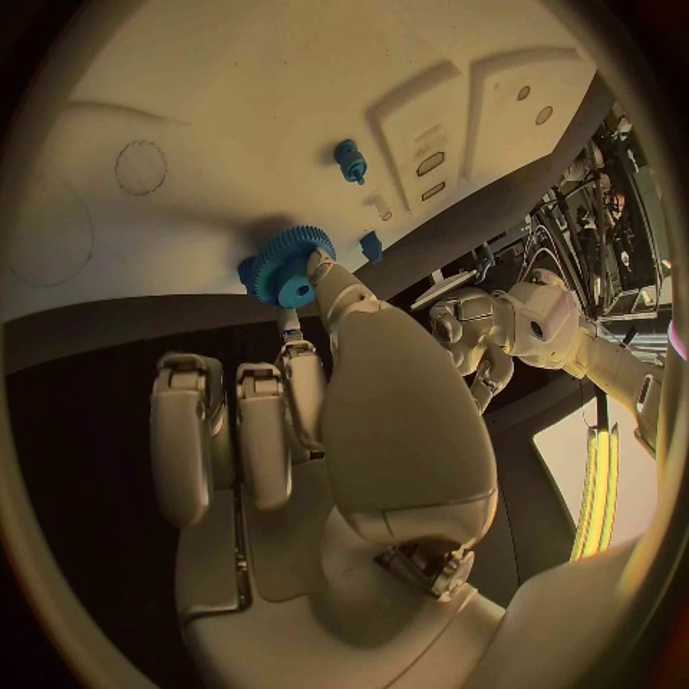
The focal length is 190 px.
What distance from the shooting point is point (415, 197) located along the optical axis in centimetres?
14.7

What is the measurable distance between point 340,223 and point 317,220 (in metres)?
0.025

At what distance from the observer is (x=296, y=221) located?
0.428 ft

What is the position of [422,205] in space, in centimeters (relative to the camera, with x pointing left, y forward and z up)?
(-8.3, 16.3, 11.0)

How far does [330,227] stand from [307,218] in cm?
2.8

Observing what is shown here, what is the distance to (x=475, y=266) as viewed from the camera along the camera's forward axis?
123.2 cm

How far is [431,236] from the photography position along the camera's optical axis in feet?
0.895

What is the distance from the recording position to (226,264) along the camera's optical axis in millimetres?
130

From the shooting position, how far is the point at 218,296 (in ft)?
0.564

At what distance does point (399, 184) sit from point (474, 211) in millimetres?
209

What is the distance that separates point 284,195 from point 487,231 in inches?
19.46

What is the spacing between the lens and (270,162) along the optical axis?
7.9 centimetres

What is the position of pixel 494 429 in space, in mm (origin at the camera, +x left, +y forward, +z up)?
(-2252, 2172, -989)

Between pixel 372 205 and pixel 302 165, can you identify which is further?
pixel 372 205

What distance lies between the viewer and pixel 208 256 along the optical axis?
112 millimetres

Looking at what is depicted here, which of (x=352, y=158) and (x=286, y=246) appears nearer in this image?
(x=352, y=158)

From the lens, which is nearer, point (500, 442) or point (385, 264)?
point (385, 264)
